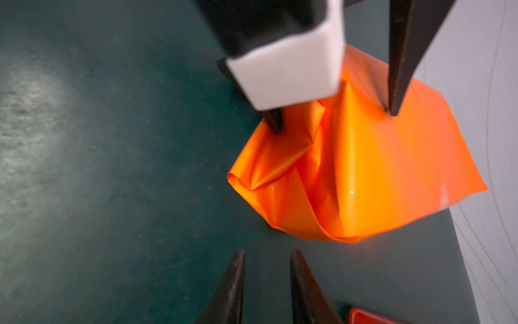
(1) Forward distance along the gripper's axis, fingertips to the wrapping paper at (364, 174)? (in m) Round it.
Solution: 0.03
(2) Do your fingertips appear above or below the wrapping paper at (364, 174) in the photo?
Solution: Below
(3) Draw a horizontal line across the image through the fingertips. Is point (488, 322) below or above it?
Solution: Below
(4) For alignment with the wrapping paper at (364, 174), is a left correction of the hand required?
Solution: No
